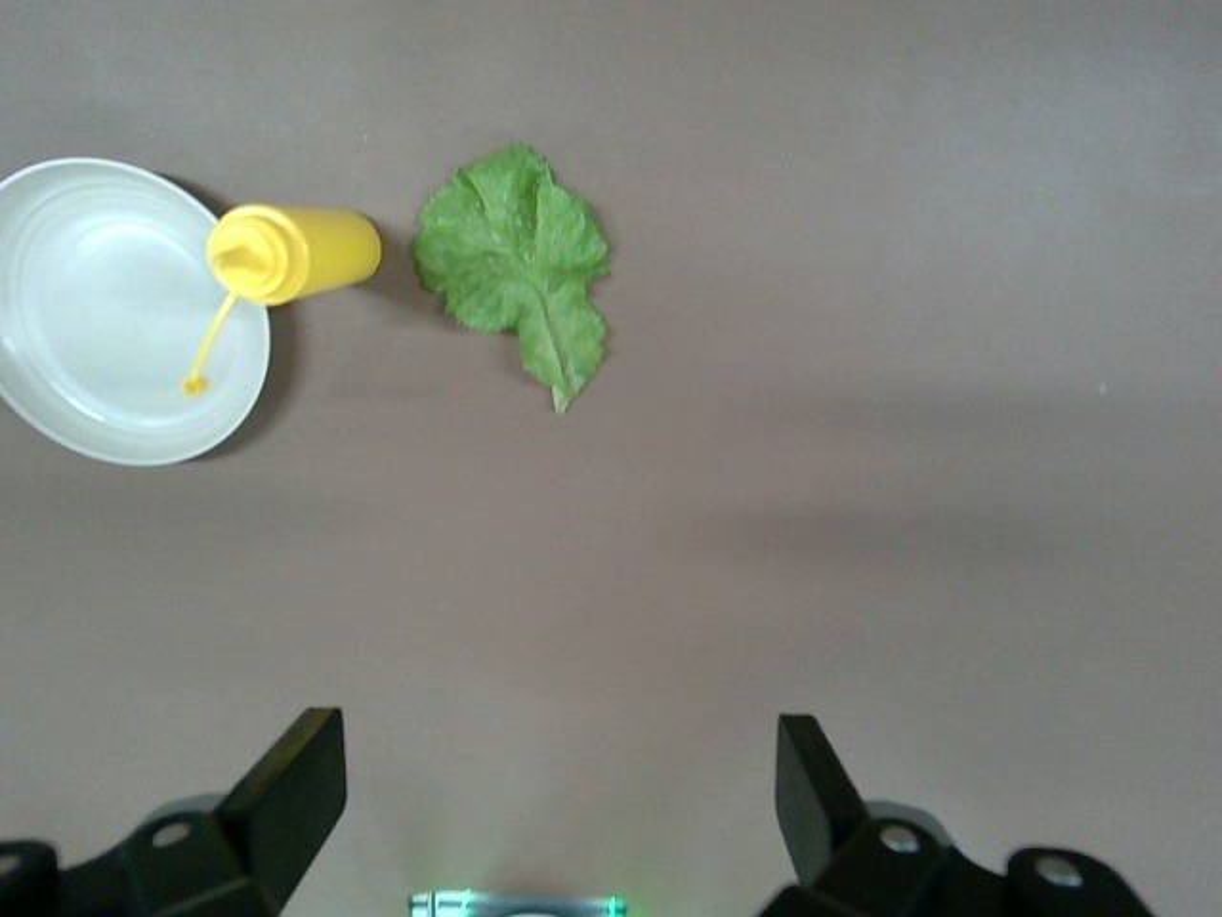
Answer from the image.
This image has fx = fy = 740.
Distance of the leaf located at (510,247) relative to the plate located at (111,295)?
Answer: around 27.4 centimeters
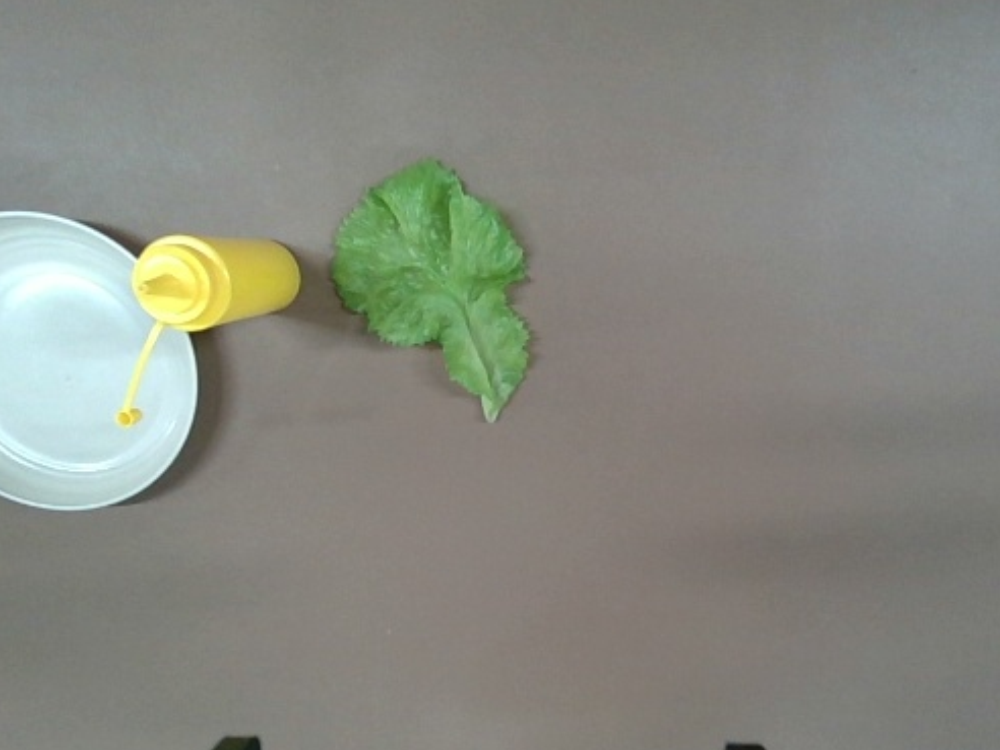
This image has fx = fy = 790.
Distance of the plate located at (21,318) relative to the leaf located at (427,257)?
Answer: around 28.0 centimeters
